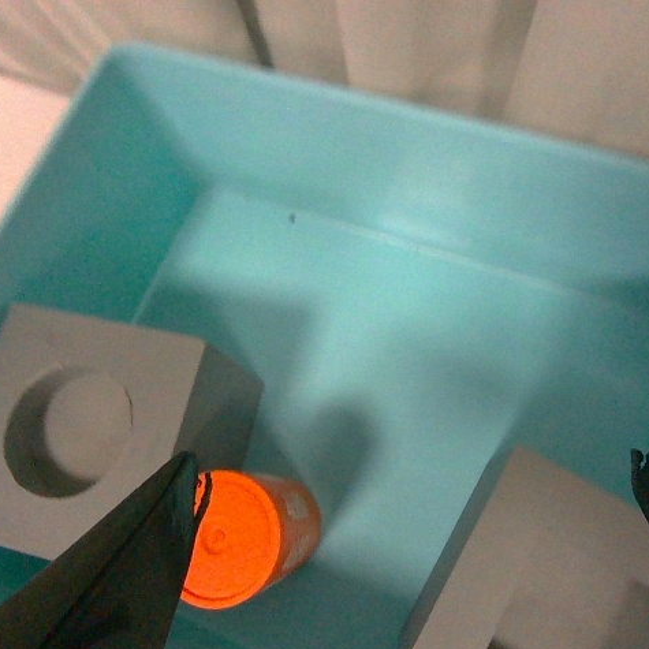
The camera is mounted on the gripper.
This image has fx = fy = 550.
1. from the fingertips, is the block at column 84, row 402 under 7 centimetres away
No
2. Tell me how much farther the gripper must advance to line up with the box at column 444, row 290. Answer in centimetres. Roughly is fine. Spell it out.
Nineteen centimetres
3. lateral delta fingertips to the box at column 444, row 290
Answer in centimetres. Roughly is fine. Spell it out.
Four centimetres right
